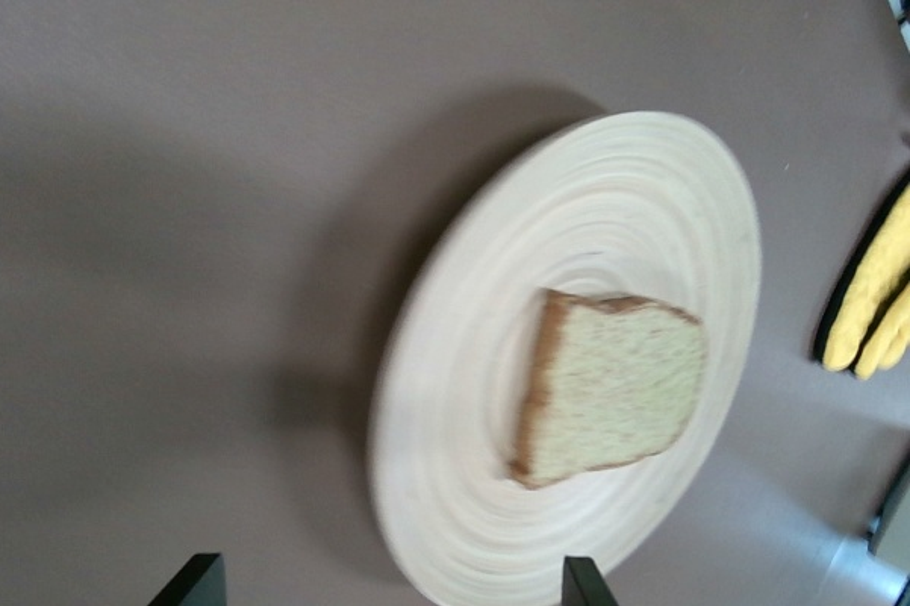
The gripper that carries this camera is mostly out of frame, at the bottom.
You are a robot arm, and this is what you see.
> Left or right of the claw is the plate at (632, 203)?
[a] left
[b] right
b
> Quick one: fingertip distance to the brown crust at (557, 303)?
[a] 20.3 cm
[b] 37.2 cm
a
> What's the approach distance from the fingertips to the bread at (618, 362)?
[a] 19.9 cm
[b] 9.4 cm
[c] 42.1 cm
a
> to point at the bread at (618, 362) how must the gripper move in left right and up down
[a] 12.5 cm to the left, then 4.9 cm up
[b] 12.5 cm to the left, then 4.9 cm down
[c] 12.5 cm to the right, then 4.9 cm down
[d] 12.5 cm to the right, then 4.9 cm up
d
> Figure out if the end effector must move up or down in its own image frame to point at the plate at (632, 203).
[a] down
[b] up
b
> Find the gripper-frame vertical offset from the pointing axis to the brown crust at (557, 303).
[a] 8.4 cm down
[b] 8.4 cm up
b
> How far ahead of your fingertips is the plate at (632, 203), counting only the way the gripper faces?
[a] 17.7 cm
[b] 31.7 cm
a
